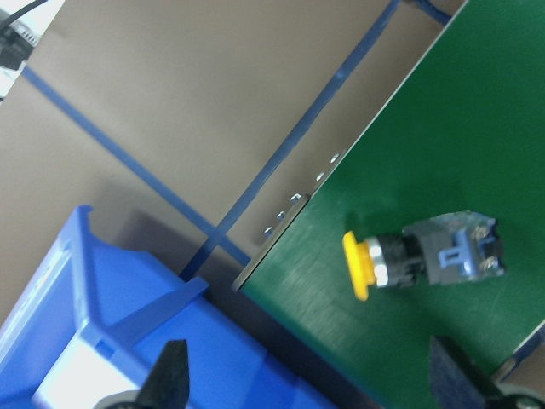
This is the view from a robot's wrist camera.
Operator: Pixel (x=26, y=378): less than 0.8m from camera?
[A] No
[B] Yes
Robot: B
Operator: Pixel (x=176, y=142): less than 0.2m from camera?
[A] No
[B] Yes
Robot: A
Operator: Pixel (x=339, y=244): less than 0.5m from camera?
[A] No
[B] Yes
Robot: B
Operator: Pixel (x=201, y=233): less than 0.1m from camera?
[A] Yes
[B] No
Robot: B
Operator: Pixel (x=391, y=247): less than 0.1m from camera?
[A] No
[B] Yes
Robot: A
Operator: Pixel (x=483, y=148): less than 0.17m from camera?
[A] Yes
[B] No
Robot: B
